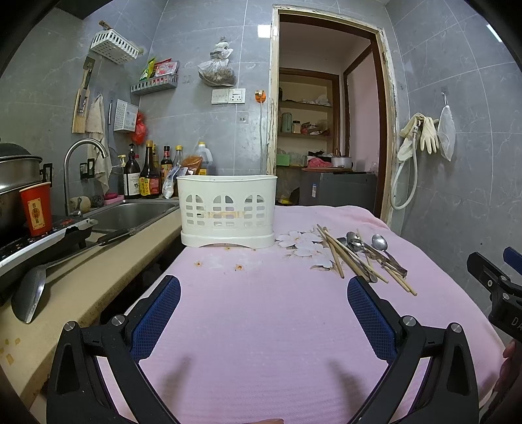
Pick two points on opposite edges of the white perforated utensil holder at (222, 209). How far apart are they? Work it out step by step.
Physical span ≈ 17.0 cm
Opposite edges: (180, 211), (273, 211)
Span in pixels = 273 - 180 = 93 px
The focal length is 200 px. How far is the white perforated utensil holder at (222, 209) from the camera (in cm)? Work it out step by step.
Depth = focal length · physical span / span in pixels = 200 · 17.0 / 93 = 36.6 cm
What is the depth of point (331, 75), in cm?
177.5
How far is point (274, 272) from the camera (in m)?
0.275
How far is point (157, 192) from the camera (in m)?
0.799
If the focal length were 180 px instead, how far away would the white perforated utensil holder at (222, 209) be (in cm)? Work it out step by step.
Depth = focal length · physical span / span in pixels = 180 · 17.0 / 93 = 32.9 cm
